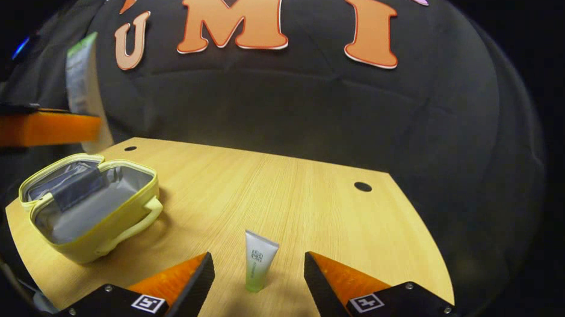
I want to know how far the spot at (300,301) is from the camera.
A) 2.0 cm
B) 4.2 cm
C) 9.1 cm
D) 19.6 cm
Answer: D) 19.6 cm
Is the spot at (278,54) at a shallower depth than the spot at (167,211)?
A) No
B) Yes
Answer: A) No
What depth does the camera see the spot at (153,302) at?
A) 10.7 cm
B) 5.0 cm
Answer: B) 5.0 cm
